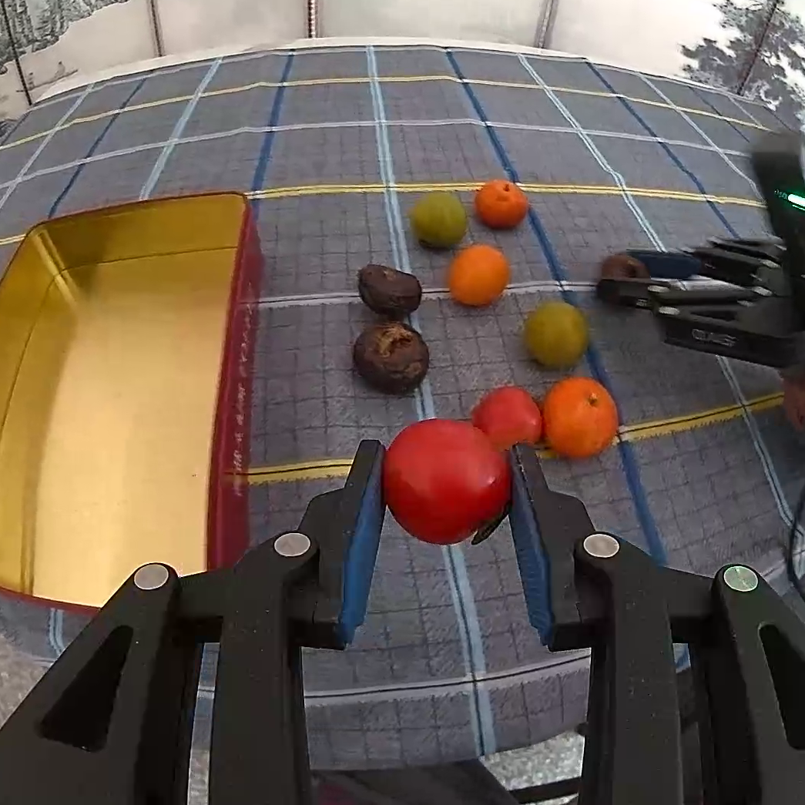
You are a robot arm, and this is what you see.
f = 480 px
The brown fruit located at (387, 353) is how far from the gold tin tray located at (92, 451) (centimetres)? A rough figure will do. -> 18
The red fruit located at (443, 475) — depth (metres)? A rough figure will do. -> 0.10
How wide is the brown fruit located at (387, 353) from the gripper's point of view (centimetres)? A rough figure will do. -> 4
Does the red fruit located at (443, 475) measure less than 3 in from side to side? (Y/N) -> Y.
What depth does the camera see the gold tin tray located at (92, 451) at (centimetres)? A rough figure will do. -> 20
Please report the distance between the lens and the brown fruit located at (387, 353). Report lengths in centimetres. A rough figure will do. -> 24
